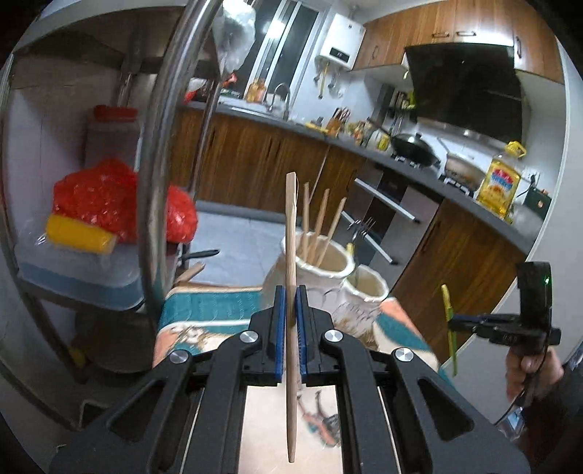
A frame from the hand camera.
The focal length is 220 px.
point column 306, row 331 range from camera: 0.09 metres
distance to point column 288, row 62 minus distance to point column 425, row 77: 0.70 metres
range point column 425, row 77 to point column 288, row 62: 1.33 metres
point column 213, row 94 camera distance: 0.58 metres
